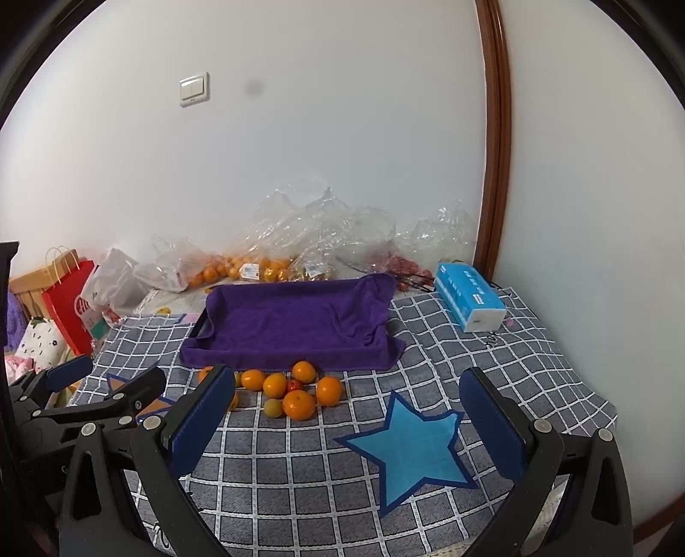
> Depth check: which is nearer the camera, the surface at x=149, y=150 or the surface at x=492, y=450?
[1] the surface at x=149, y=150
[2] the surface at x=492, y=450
2
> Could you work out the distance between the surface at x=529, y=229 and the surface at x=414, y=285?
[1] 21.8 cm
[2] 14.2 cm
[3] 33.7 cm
3
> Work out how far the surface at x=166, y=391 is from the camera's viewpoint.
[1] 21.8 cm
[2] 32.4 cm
2
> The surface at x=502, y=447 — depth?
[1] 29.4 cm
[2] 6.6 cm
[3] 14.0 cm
2
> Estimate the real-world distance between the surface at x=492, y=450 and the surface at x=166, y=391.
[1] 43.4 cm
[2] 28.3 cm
1
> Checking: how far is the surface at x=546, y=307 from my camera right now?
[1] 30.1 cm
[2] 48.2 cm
2
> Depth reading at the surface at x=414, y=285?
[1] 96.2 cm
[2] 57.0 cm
2
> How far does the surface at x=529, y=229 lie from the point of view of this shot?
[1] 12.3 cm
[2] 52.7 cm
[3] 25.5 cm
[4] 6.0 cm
2
